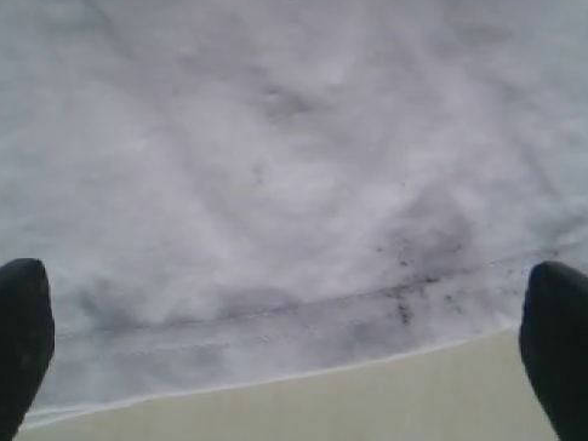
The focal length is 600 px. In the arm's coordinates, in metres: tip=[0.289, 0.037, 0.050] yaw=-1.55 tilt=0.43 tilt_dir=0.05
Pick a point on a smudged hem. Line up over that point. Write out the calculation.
Smudged hem: at (263, 336)
Where the gripper would land: (283, 255)
Offset right in the picture ≈ -0.007 m
Offset up in the picture ≈ -0.026 m
Picture right, in the arm's axes = (cos(yaw), sin(yaw)) = (cos(-1.55), sin(-1.55)) = (0.021, -1.000)
Picture up, in the arm's axes = (-sin(yaw), cos(yaw)) = (1.000, 0.021)
Move = offset right · picture right + offset up · picture up = -0.007 · (0.021, -1.000) + (-0.026) · (1.000, 0.021) = (-0.026, 0.006) m
Target = tip + move = (0.289, 0.037) + (-0.026, 0.006) = (0.263, 0.043) m
Distance to move = √((-0.026)² + 0.006²) = 0.027 m
Lined up already (within 0.02 m)? 0.027 ≥ 0.02, so no
